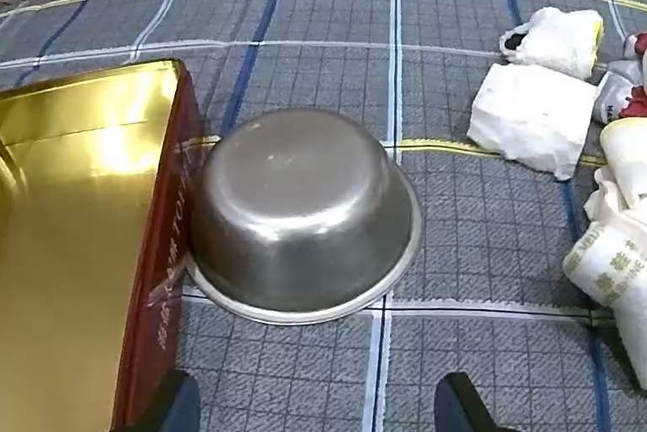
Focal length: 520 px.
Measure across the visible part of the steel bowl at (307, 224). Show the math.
Real size ~ 10.7 cm
Opposite edges: (305, 109), (305, 323)
Size in the image = 323 - 109 = 214 px
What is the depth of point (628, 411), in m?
0.194
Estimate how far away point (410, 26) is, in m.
0.383
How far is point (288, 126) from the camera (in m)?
0.257
